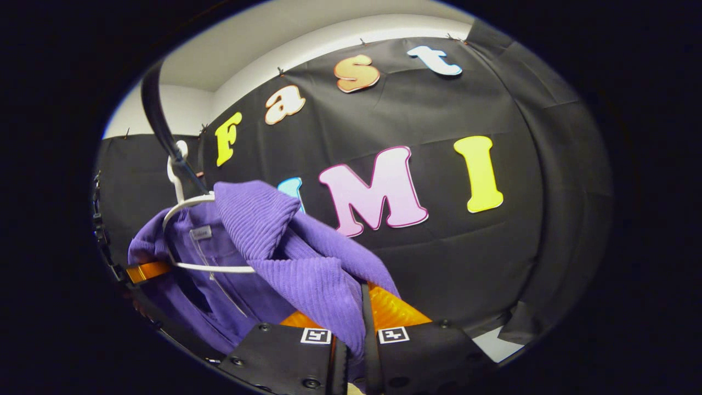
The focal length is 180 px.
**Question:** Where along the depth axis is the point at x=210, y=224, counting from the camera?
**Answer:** Approx. 146 mm

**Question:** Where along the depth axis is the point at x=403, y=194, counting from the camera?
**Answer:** Approx. 539 mm

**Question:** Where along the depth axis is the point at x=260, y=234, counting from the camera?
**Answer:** Approx. 105 mm

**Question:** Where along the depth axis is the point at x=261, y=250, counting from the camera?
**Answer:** Approx. 100 mm

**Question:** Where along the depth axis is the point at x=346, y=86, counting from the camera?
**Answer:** Approx. 577 mm

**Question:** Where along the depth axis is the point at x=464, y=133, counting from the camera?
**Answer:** Approx. 463 mm

